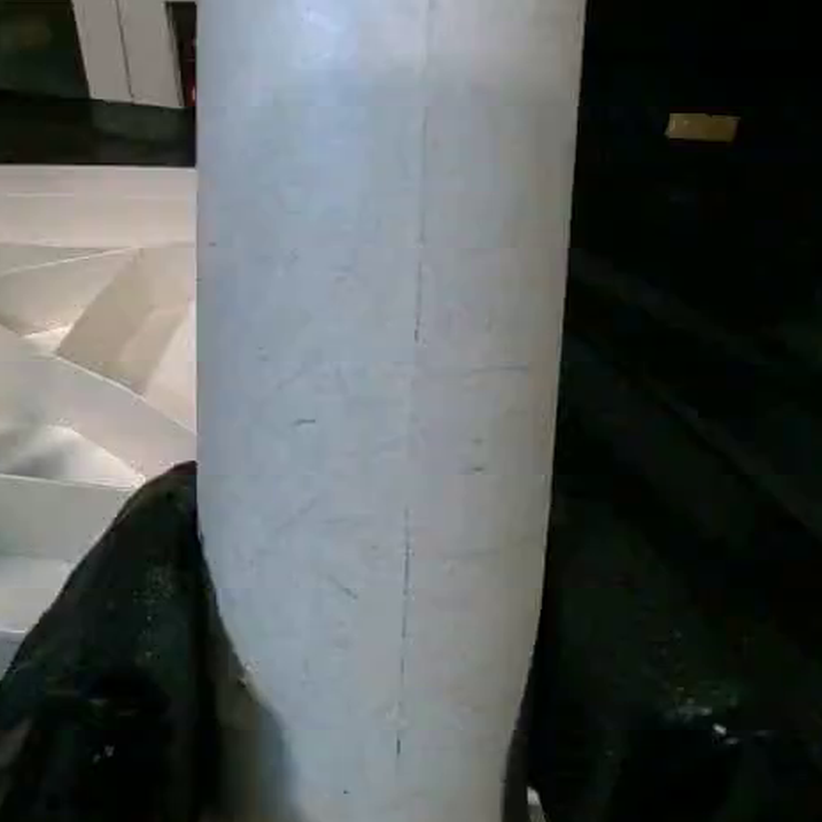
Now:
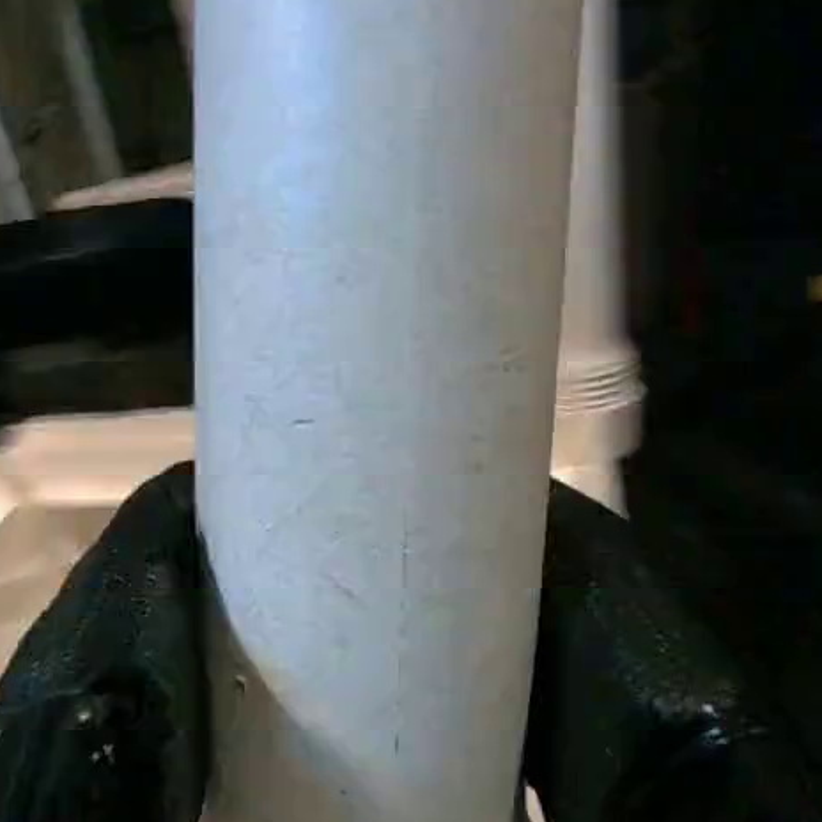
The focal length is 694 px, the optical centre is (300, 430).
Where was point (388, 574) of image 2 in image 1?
moved
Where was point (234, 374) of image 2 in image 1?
moved
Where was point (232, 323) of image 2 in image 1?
moved
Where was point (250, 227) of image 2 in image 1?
moved
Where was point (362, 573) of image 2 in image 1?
moved
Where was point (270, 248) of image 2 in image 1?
moved
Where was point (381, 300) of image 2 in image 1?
moved
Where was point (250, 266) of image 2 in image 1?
moved
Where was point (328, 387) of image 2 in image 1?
moved
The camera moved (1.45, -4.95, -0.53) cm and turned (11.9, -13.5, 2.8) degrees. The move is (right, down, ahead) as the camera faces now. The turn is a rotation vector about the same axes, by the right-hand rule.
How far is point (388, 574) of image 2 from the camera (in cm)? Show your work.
Same point in image 1: it moved, so can't triangulate
Depth ≈ 6.5 cm
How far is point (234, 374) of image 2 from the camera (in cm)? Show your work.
Same point in image 1: it moved, so can't triangulate
Depth ≈ 6.9 cm
